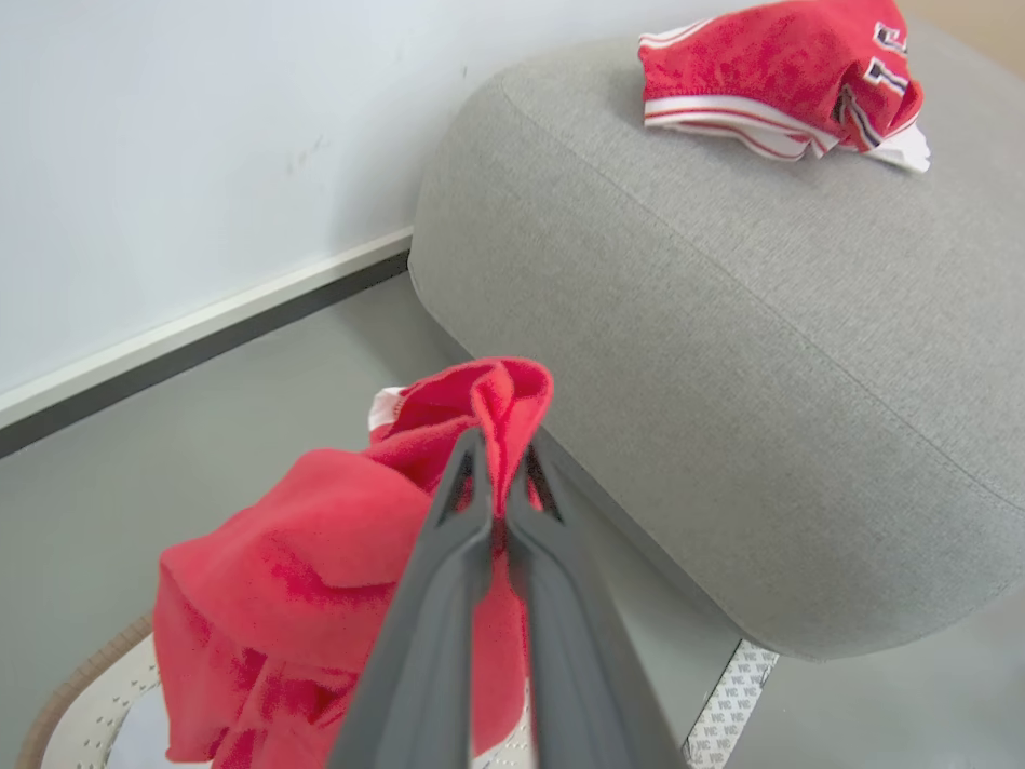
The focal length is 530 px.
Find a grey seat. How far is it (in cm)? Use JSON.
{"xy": [809, 324], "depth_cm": 34.2}
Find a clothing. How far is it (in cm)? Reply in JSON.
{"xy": [780, 76], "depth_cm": 33.9}
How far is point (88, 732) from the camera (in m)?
0.310
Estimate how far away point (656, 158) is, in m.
0.387
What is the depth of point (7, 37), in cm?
28.7
